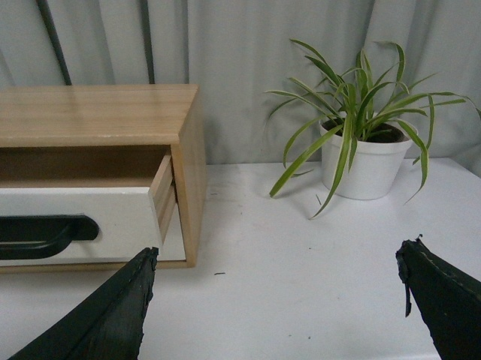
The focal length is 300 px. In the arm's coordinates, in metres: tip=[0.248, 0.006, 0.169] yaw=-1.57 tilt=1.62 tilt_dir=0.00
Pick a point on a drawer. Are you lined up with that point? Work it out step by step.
Drawer: pixel (83, 220)
Spot straight below the gripper: below the picture
Error right in the picture ≈ -0.148 m
Error up in the picture ≈ 0.139 m
Picture right, in the arm's axes = (cos(yaw), sin(yaw)) = (cos(-1.57), sin(-1.57)) = (0.001, -1.000)
Picture up, in the arm's axes = (-sin(yaw), cos(yaw)) = (1.000, 0.001)
Move = error right × picture right + error up × picture up = -0.148 × (0.001, -1.000) + 0.139 × (1.000, 0.001) = (0.139, 0.148) m
Goal = tip + move = (0.248, 0.006) + (0.139, 0.148) = (0.387, 0.154) m
Length of the move = √(0.139² + 0.148²) = 0.203 m
Lined up (within 0.02 m)? 0.203 ≥ 0.02, so no
